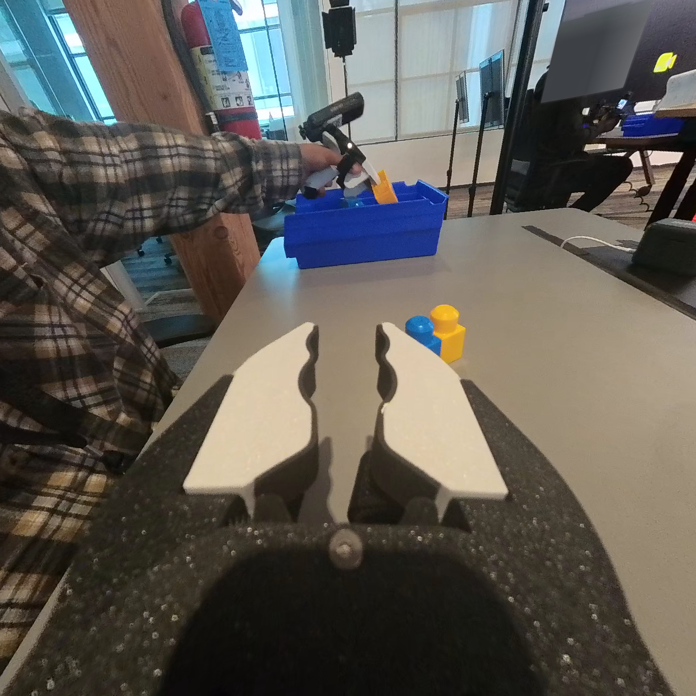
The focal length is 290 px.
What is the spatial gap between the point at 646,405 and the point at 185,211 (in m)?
0.597

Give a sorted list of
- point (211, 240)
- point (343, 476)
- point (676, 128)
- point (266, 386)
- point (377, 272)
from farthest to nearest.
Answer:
point (676, 128) → point (211, 240) → point (377, 272) → point (343, 476) → point (266, 386)

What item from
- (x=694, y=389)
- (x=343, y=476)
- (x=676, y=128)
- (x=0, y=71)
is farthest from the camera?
(x=676, y=128)

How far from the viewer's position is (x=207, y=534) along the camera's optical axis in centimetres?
5.4

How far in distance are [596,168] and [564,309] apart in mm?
2343

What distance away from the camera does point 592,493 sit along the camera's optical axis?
0.194 m

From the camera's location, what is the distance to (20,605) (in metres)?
0.189

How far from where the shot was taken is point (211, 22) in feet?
1.849

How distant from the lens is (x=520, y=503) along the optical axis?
60 millimetres

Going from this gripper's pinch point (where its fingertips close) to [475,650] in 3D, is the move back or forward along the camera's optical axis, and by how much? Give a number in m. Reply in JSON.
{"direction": "back", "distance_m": 0.104}

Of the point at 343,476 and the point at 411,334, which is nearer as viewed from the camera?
the point at 343,476

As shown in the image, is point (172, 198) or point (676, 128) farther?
point (676, 128)

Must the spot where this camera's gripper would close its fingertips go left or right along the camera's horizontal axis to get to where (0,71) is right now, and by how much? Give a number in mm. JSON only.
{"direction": "left", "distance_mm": 1719}

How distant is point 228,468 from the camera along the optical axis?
0.066 metres

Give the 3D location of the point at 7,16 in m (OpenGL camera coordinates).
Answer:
(-3.282, 3.202, -2.817)

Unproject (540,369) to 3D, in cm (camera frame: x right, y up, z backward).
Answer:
(19.1, -2.1, -29.1)

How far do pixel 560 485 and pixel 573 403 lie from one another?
0.243m

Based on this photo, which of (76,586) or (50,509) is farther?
(50,509)

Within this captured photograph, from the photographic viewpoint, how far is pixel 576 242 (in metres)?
0.545

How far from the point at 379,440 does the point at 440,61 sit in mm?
5661

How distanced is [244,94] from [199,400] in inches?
32.78

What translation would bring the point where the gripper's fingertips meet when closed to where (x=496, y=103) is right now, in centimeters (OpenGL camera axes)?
(81.3, 132.8, -145.6)

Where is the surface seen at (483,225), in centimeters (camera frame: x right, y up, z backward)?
(31.5, 28.4, -67.8)

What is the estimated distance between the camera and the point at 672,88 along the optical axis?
199.0 centimetres

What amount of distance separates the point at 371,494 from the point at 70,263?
1.260 feet

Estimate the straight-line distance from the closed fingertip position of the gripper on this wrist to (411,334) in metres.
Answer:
0.143

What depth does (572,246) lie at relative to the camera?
1.735 feet
